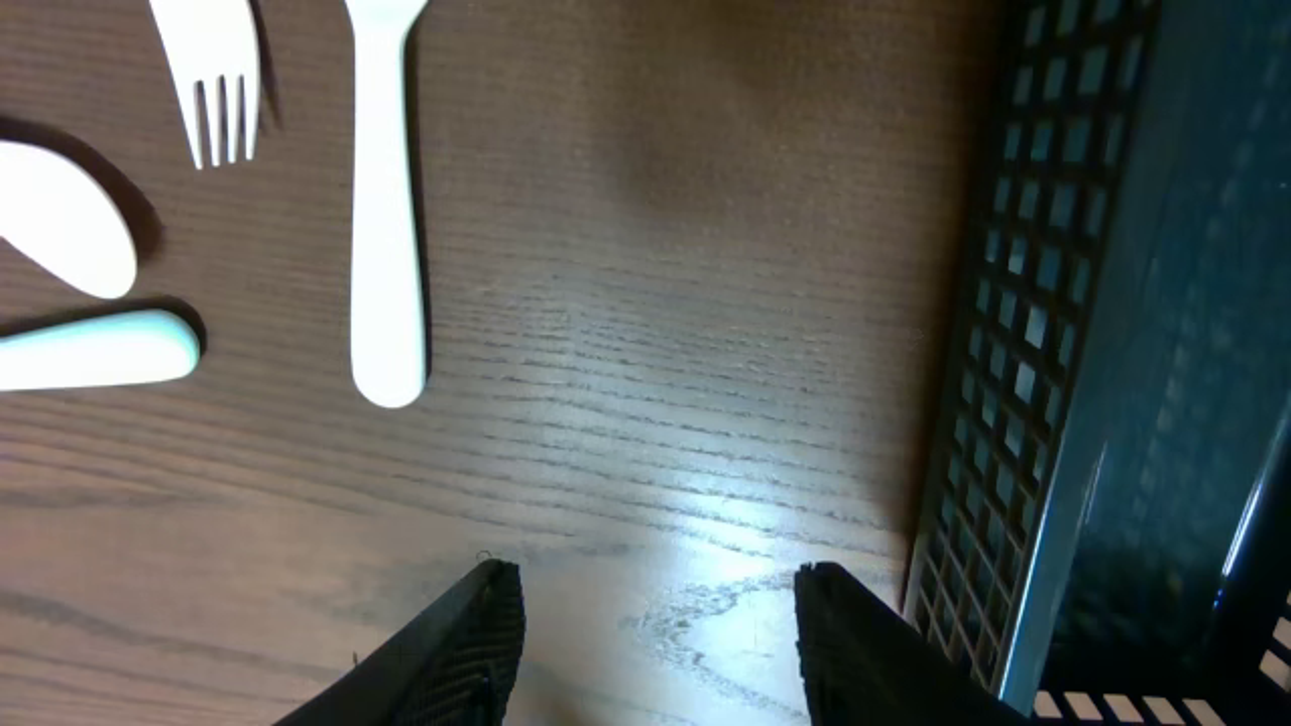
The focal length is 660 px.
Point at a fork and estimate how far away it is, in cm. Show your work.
Location: (222, 47)
Endpoints: (177, 85), (259, 65)
Apparent span = sqrt((259 - 177)^2 + (85 - 65)^2) = 84 px
True span ≈ 2.3 cm
Depth = focal length * true span / apparent span = 660 * 2.3 / 84 = 18.1 cm
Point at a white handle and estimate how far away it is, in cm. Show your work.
Location: (128, 349)
Endpoints: (95, 319), (101, 385)
Apparent span = sqrt((101 - 95)^2 + (385 - 319)^2) = 66 px
True span ≈ 2.1 cm
Depth = focal length * true span / apparent span = 660 * 2.1 / 66 = 21.0 cm
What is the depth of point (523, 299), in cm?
19.4
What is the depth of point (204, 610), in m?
0.237
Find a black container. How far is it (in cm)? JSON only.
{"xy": [1100, 583], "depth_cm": 21.1}
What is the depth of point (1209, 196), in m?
0.172
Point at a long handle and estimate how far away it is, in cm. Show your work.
Location: (388, 325)
Endpoints: (354, 219), (412, 219)
Apparent span = 412 - 354 = 58 px
True span ≈ 1.7 cm
Depth = focal length * true span / apparent span = 660 * 1.7 / 58 = 19.3 cm
